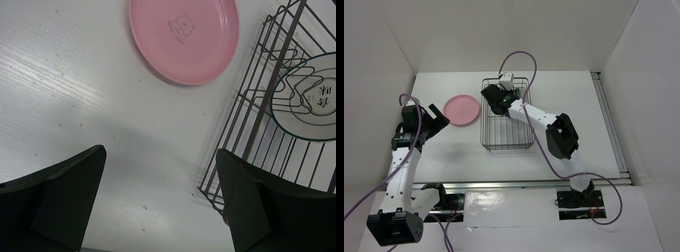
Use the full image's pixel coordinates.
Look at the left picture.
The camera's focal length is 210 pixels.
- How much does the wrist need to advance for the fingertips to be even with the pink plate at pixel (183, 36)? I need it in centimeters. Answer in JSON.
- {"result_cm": 25.3}
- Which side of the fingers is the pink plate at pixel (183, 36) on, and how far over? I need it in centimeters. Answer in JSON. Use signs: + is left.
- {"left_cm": -3.1}
